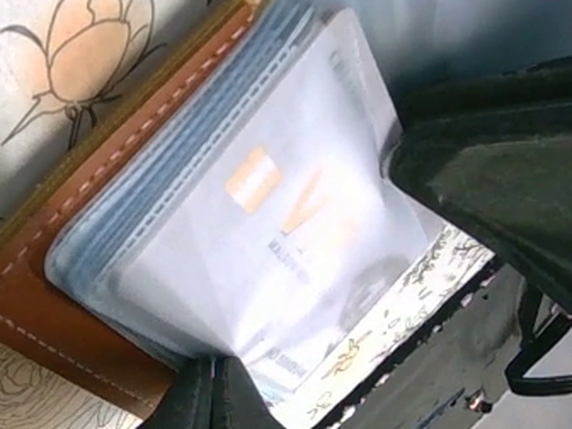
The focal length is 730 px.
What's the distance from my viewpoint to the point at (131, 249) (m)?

It's roughly 0.104 m from the lens.

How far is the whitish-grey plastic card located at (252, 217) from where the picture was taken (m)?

I'd estimate 0.122 m.

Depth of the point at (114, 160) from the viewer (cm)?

The depth is 10.1 cm.

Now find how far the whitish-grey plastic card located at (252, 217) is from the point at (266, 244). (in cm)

~0.9 cm

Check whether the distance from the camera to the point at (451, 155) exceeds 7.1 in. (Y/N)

N.

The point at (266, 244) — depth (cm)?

It's 12.9 cm away.

